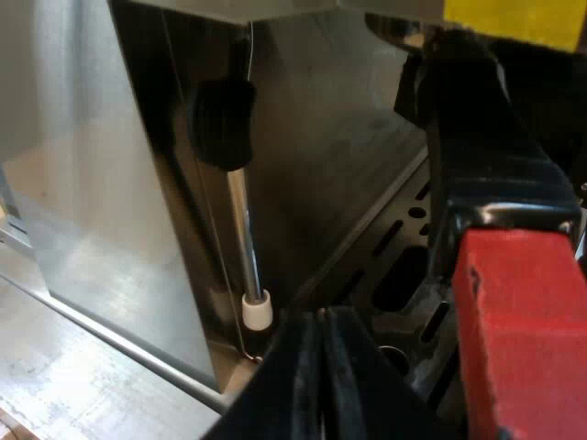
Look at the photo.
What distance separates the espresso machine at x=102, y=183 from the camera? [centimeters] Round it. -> 21
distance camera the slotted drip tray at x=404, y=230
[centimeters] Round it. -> 33
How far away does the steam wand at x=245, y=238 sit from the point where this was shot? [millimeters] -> 211
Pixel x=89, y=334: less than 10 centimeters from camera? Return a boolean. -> false
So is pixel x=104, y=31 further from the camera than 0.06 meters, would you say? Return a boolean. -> true
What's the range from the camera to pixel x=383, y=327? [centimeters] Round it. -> 27
